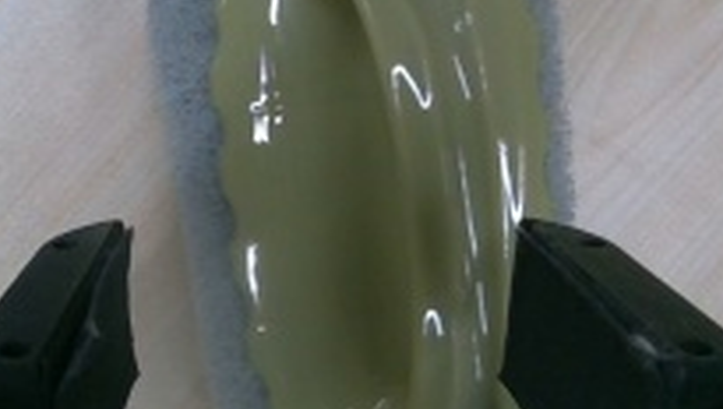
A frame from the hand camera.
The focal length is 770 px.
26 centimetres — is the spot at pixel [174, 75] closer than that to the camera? Yes.
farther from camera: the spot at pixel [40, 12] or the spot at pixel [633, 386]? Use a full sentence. In this photo, of the spot at pixel [40, 12] and the spot at pixel [633, 386], the more distant one is the spot at pixel [40, 12].
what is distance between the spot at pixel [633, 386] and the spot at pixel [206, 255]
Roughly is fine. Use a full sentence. From the spot at pixel [633, 386] to the spot at pixel [206, 255] it is 10 centimetres.
